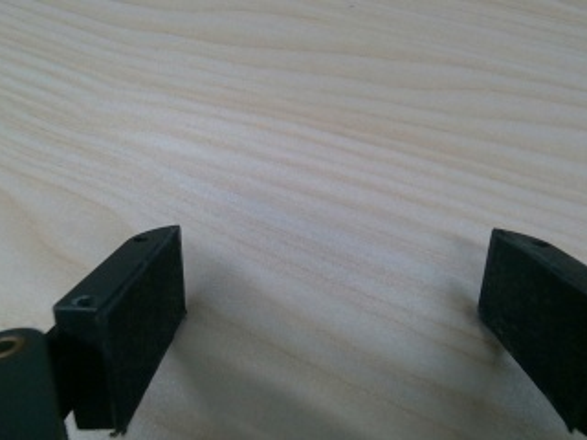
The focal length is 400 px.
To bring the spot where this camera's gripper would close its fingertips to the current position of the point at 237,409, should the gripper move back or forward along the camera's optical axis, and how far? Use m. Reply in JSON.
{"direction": "back", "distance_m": 0.021}

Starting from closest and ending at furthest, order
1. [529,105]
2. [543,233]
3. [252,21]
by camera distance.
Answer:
[543,233]
[529,105]
[252,21]

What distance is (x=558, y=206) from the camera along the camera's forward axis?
119mm

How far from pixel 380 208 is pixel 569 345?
0.061m

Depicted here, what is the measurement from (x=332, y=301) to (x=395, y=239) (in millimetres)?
26

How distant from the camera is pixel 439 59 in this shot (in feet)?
0.493

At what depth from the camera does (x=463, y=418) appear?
9.1 centimetres

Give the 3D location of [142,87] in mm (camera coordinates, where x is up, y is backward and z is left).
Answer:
(48, -143, 54)

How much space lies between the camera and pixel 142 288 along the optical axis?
0.225 ft

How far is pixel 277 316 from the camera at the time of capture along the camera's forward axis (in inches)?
4.02

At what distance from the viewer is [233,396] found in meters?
0.093

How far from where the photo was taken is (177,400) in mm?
92

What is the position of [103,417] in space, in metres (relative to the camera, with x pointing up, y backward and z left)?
(-0.031, -0.062, 0.030)

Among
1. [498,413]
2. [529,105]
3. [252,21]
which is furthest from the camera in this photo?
[252,21]

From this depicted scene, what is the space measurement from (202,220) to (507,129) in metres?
0.104

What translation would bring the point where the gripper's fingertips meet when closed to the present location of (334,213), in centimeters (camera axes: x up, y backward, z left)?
(0.8, -0.5, -0.3)

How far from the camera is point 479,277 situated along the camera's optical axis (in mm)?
108

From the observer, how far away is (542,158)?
127 mm

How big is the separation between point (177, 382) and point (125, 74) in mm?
111

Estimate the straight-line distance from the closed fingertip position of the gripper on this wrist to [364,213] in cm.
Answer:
1.5

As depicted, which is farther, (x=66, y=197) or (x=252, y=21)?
(x=252, y=21)

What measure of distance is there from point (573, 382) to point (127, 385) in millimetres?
73

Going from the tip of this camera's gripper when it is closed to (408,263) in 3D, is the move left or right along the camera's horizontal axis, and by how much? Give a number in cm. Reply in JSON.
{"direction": "right", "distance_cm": 2.3}

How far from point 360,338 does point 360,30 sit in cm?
12.1

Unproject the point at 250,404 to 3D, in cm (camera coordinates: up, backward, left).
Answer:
(-4.3, -9.2, 1.0)

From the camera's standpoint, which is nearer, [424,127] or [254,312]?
[254,312]
